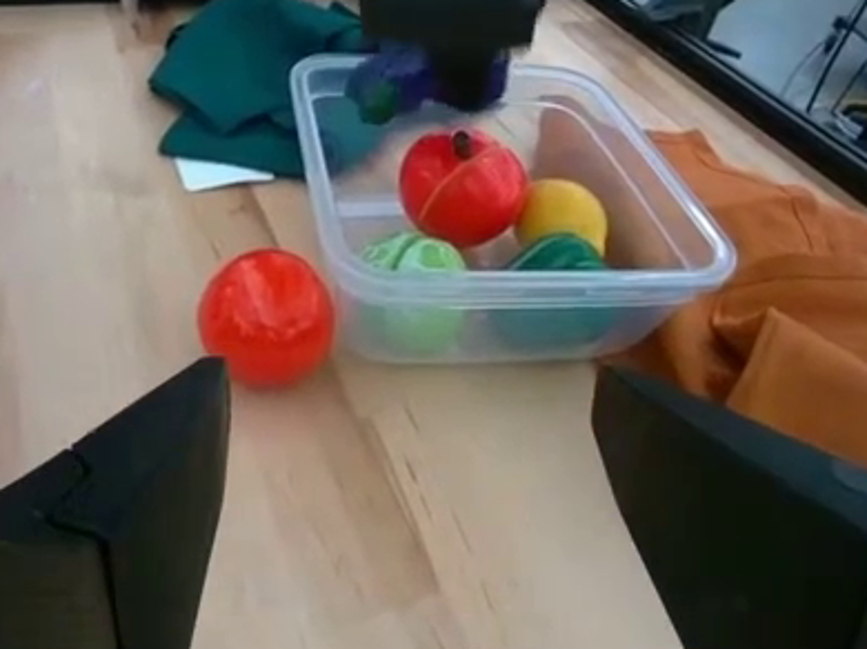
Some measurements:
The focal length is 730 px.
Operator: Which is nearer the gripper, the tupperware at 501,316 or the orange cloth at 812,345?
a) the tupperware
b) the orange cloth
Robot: a
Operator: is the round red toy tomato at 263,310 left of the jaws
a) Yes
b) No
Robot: a
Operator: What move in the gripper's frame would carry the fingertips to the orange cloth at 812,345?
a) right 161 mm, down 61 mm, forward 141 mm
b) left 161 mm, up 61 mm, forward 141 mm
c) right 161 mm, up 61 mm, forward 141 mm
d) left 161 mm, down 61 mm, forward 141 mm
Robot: a
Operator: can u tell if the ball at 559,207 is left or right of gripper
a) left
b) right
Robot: b
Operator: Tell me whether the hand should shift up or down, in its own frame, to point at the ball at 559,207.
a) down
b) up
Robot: a
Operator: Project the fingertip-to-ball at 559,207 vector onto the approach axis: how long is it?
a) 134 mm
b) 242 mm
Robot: b
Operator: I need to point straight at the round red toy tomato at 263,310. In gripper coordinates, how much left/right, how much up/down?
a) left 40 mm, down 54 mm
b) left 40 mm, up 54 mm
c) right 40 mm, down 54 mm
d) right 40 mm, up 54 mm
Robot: a
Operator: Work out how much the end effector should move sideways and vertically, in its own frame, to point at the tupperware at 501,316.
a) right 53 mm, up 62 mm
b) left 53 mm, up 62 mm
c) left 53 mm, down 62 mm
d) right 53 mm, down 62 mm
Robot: d
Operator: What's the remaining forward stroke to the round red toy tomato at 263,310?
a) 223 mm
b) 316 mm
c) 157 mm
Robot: c
